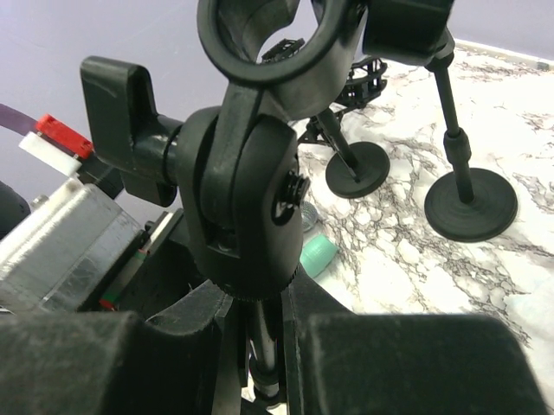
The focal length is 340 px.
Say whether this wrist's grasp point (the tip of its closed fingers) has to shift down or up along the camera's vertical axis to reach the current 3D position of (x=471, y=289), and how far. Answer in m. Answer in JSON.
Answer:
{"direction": "down", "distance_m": 0.077}

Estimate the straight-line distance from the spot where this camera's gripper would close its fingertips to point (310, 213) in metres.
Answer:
0.400

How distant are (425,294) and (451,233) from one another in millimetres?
87

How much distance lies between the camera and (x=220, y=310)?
0.259ft

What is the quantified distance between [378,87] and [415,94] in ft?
0.635

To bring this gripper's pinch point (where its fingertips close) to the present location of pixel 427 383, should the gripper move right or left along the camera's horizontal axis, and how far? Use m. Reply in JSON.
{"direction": "right", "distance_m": 0.019}

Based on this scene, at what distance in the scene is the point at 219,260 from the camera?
2.60 inches

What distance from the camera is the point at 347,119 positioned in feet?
2.163

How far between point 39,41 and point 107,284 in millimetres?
543

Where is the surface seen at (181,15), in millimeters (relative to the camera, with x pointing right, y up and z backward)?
(-168, 333, -576)

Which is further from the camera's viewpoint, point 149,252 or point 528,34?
point 528,34

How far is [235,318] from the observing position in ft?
0.285

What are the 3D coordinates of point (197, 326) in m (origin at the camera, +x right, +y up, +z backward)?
(-0.016, -0.023, -0.066)

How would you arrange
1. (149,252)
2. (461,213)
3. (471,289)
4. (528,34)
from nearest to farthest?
1. (149,252)
2. (471,289)
3. (461,213)
4. (528,34)

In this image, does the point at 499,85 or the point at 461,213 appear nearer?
the point at 461,213

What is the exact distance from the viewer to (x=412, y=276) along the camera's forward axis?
448 millimetres

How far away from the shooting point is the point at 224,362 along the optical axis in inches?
2.78

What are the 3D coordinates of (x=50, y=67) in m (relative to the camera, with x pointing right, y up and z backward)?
(-0.363, 0.225, -0.534)

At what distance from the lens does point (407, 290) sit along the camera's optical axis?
44.3cm

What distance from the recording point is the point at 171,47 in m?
0.597

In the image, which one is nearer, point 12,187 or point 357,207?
point 357,207

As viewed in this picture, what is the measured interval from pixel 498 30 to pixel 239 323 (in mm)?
672

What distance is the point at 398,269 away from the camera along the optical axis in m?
0.462

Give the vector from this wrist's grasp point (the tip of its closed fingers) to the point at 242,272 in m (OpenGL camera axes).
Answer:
(-0.001, 0.007, 0.082)

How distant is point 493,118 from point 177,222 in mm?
517

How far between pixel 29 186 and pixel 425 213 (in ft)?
2.229

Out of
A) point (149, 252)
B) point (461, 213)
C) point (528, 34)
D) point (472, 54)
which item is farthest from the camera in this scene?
point (472, 54)
